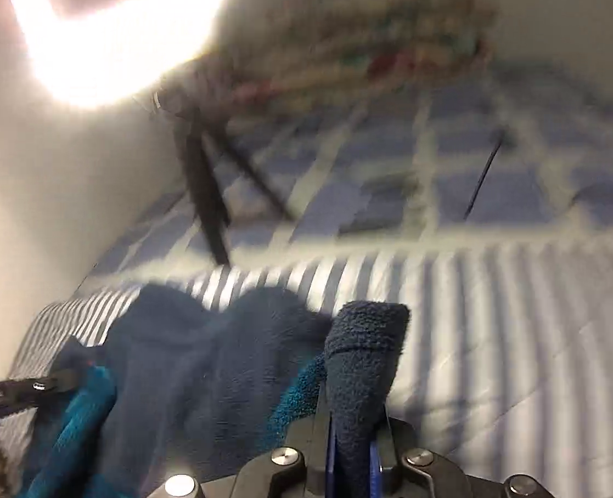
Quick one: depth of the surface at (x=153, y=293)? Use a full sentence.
The camera sees the surface at (x=153, y=293) at a depth of 10.5in.
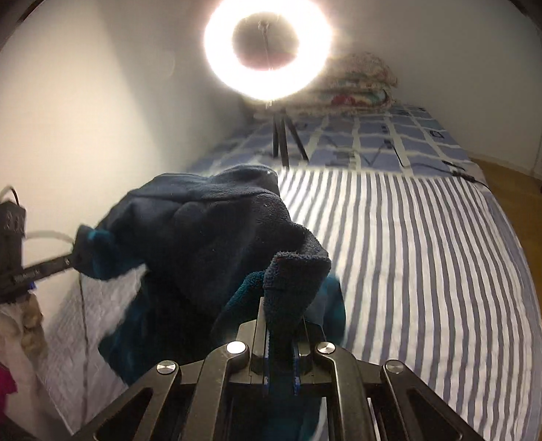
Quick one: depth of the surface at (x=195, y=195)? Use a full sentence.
The camera sees the surface at (x=195, y=195) at a depth of 7.9in.
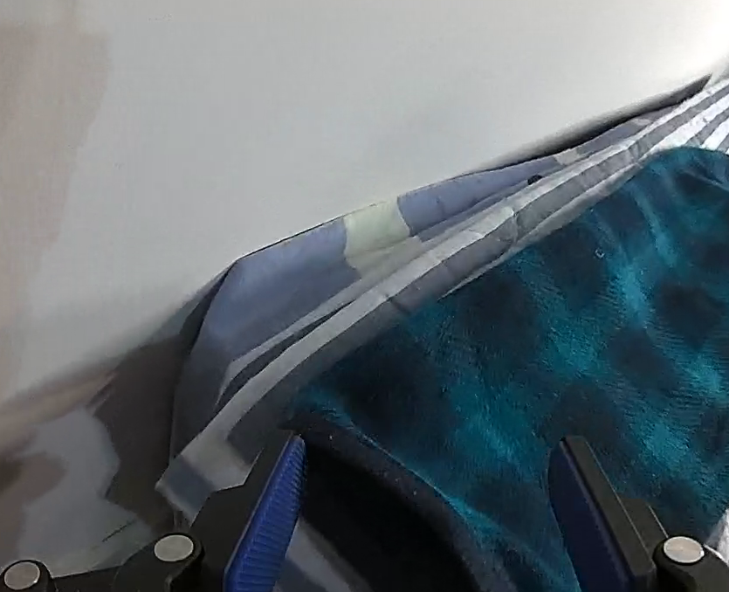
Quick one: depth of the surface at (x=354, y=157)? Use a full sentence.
The camera sees the surface at (x=354, y=157) at a depth of 7.3in.
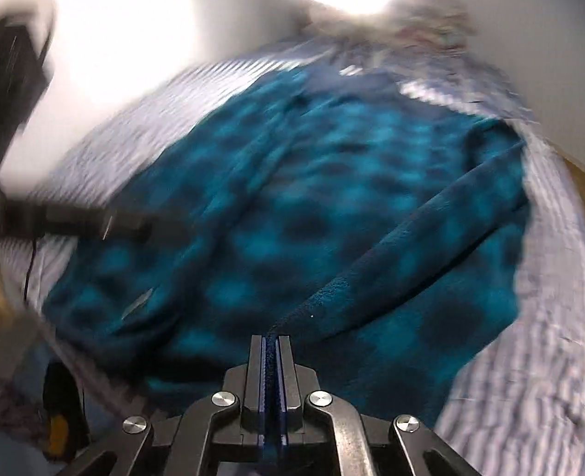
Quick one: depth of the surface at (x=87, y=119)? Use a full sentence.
The camera sees the surface at (x=87, y=119) at a depth of 19.9in.
